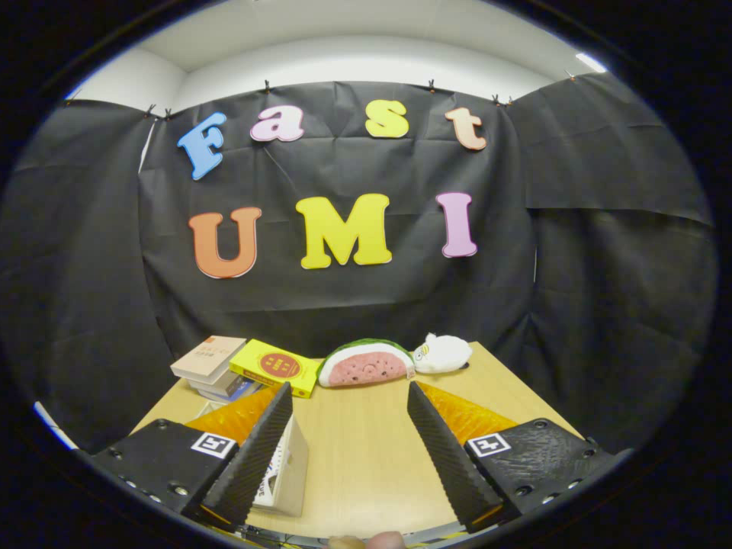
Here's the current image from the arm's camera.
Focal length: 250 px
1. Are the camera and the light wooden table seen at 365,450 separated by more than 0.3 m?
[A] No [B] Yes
B
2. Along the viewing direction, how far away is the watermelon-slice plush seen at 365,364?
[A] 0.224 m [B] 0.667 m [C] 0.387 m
B
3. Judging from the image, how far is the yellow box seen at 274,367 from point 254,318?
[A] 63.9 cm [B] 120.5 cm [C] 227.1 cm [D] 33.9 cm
D
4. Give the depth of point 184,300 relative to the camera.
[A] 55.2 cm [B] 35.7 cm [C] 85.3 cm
C
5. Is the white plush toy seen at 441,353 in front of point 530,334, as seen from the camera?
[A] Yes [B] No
A
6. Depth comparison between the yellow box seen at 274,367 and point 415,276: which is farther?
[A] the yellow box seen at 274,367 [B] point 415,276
B
